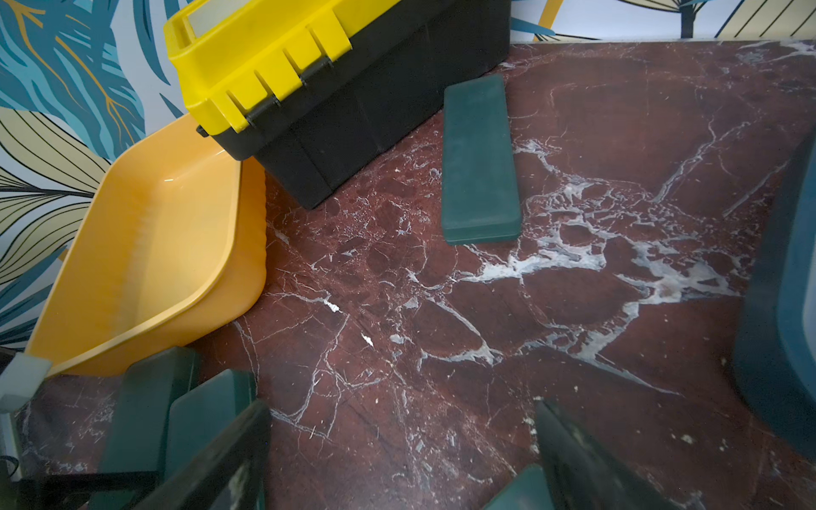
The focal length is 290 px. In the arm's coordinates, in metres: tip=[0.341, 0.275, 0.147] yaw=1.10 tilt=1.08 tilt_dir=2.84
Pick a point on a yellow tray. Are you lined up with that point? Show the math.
Yellow tray: pixel (162, 273)
Spot straight below the gripper: (456, 438)
Error right in the picture: about -0.378 m
Error up in the picture: about 0.179 m
Picture right, in the arm's axes = (cos(yaw), sin(yaw)) = (cos(1.10), sin(1.10)) = (0.454, 0.891)
Picture up, in the arm's axes = (-sin(yaw), cos(yaw)) = (-0.891, 0.454)
Move = error right * picture right + error up * picture up = -0.378 * (0.454, 0.891) + 0.179 * (-0.891, 0.454) = (-0.331, -0.256) m
New position = tip + move = (0.341, 0.275) + (-0.331, -0.256) = (0.010, 0.019) m
Distance to move = sqrt((-0.331)^2 + (-0.256)^2) = 0.418 m
Lined up (within 0.02 m)? 0.418 >= 0.02, so no
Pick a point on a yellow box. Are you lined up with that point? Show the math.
Yellow box: pixel (230, 39)
Spot straight below the gripper: (456, 438)
Error right in the picture: about -0.125 m
Error up in the picture: about 0.235 m
Picture right, in the arm's axes = (cos(yaw), sin(yaw)) = (cos(1.10), sin(1.10)) = (0.454, 0.891)
Picture up, in the arm's axes = (-sin(yaw), cos(yaw)) = (-0.891, 0.454)
Move = error right * picture right + error up * picture up = -0.125 * (0.454, 0.891) + 0.235 * (-0.891, 0.454) = (-0.266, -0.005) m
New position = tip + move = (0.341, 0.275) + (-0.266, -0.005) = (0.075, 0.270) m
Distance to move = sqrt((-0.266)^2 + (-0.005)^2) = 0.266 m
Lined up (within 0.02 m)? 0.266 >= 0.02, so no
